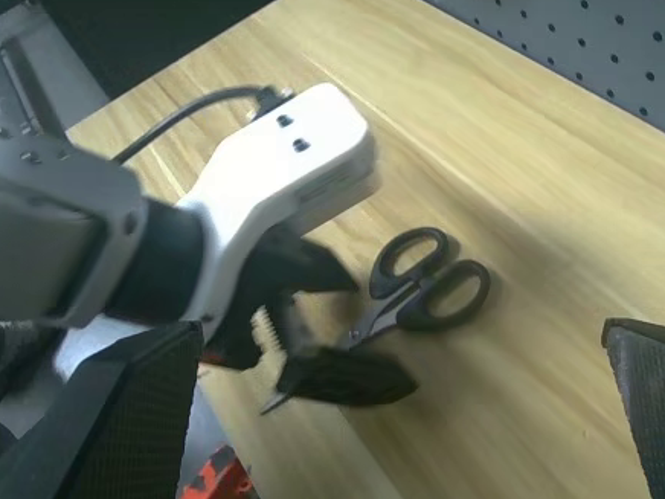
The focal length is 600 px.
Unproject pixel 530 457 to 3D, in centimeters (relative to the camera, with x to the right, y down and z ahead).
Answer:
(8.5, 8.9, 25.2)

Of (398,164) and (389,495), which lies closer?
(389,495)

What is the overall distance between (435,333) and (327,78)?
0.794 ft

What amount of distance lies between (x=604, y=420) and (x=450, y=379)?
69 mm

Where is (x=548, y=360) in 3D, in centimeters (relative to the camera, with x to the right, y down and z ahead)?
(10.0, 5.2, 27.5)

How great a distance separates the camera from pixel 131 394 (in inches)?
2.93

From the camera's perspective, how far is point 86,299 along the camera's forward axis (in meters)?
0.196

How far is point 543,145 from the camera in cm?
35.5

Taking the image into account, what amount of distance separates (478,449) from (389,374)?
0.052 metres

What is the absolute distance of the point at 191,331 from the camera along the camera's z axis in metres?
0.098

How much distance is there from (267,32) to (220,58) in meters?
0.047

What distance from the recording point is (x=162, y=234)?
21.1cm

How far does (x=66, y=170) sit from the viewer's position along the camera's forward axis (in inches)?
7.56

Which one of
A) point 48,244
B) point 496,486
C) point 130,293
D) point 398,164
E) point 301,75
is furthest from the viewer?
point 301,75

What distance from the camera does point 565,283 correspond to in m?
0.296

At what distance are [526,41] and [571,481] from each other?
0.285 meters

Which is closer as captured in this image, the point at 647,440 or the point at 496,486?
the point at 647,440

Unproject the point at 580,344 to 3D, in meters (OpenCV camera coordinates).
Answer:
(0.115, 0.044, 0.275)

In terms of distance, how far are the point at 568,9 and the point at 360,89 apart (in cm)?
14.8

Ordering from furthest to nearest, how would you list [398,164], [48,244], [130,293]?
[398,164]
[130,293]
[48,244]

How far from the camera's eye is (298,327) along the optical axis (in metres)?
0.238

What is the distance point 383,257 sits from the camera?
1.095ft

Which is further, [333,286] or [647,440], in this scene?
[333,286]
